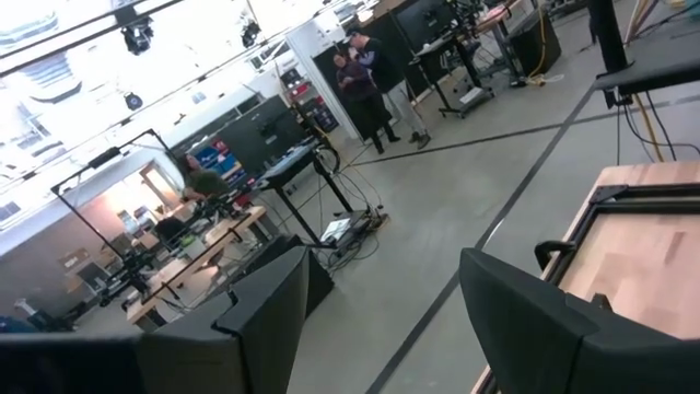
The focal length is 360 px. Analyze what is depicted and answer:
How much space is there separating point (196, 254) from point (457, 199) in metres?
2.285

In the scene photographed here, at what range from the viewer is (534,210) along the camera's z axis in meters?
2.448

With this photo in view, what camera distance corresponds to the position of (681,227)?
0.652m

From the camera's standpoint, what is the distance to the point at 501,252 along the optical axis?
228.2 centimetres

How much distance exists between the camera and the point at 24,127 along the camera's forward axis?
4.122m

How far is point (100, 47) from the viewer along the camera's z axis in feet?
14.358

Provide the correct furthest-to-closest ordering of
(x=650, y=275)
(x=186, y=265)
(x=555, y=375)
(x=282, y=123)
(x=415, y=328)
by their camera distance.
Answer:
1. (x=282, y=123)
2. (x=186, y=265)
3. (x=415, y=328)
4. (x=650, y=275)
5. (x=555, y=375)

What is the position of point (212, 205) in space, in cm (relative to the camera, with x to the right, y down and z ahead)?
(-135.1, 4.4, 340.2)

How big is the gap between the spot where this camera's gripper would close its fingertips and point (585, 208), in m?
0.881

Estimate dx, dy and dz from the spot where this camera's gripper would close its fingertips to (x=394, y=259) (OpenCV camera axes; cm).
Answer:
(32.9, 47.0, 281.6)

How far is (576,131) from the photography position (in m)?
2.993

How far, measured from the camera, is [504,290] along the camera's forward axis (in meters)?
0.079

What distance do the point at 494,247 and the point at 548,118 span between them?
1.858m

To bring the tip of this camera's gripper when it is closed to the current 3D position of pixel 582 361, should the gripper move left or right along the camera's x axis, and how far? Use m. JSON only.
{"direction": "right", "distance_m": 0.027}

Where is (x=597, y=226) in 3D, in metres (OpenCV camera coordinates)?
(0.533, 0.055, 0.765)

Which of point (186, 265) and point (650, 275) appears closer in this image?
point (650, 275)

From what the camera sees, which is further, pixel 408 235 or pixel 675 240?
pixel 408 235

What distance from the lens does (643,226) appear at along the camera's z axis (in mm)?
699

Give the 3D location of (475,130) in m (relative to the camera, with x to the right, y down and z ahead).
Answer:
(1.470, -0.840, 4.258)

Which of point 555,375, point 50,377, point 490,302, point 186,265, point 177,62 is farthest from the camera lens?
point 177,62

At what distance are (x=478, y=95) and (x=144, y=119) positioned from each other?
4529 millimetres

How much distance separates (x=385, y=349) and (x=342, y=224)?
5.829ft

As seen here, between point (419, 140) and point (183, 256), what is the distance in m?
3.359

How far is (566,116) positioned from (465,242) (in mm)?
1767

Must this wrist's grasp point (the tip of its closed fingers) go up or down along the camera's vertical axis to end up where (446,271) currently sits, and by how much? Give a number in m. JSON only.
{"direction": "down", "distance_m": 0.470}

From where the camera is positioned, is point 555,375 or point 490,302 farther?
point 490,302

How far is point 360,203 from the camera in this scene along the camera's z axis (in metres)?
4.163
